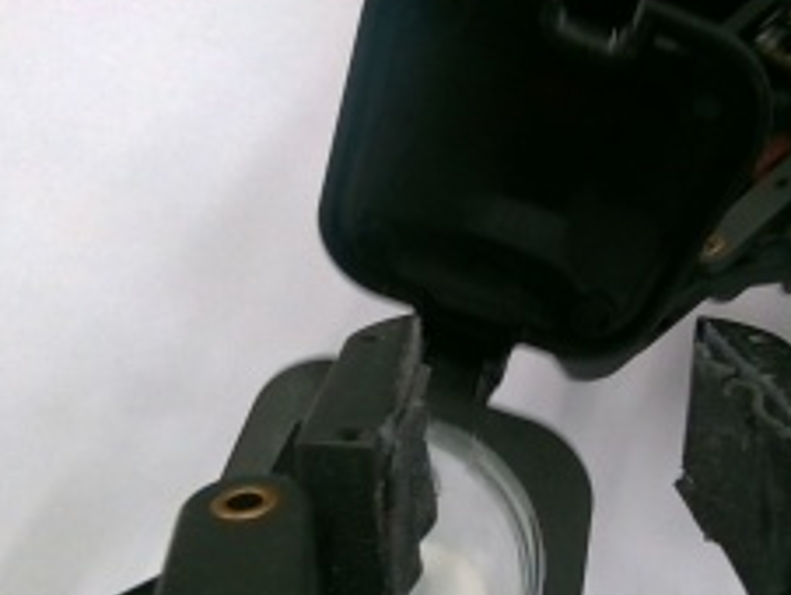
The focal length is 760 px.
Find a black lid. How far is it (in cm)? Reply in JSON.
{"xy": [547, 141], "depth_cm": 14.0}
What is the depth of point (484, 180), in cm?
14.6
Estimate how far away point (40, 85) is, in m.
0.29
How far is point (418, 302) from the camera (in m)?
0.17
